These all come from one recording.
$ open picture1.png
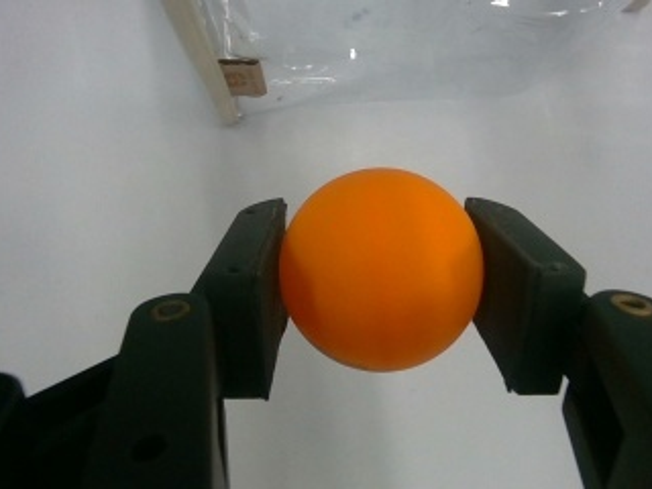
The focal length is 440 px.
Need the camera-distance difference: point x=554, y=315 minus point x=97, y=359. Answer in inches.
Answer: My estimate is -7.0 inches.
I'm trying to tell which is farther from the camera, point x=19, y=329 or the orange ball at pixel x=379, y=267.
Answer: It's point x=19, y=329.
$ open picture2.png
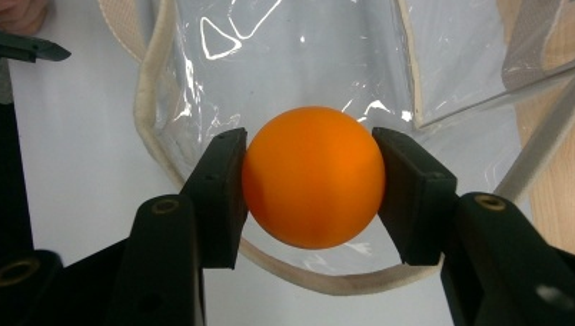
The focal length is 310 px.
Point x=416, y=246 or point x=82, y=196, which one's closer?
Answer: The nearer one is point x=416, y=246.
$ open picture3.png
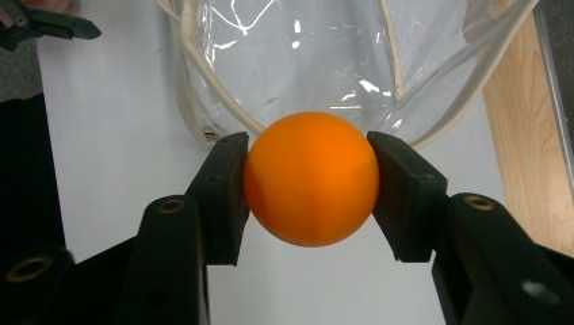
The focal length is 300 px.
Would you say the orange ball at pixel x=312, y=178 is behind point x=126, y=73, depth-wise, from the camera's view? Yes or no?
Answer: no
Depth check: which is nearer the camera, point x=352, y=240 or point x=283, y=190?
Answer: Point x=283, y=190 is closer to the camera.
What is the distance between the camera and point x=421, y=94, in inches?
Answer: Approximately 13.4 inches.
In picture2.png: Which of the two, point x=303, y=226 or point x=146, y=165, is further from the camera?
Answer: It would be point x=146, y=165.
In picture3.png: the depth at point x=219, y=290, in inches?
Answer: I'd estimate 12.7 inches.
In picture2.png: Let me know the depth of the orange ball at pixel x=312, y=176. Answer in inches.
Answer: Approximately 3.3 inches.
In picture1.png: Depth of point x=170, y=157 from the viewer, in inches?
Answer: I'd say 9.9 inches.
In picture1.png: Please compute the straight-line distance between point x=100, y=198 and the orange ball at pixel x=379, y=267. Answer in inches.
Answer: approx 8.7 inches
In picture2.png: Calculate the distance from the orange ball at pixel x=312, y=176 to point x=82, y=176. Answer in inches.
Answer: Around 11.9 inches, point to point.
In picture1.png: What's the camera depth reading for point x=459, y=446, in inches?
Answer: I'd estimate 9.2 inches.
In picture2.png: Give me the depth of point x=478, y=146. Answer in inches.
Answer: The depth is 12.3 inches.
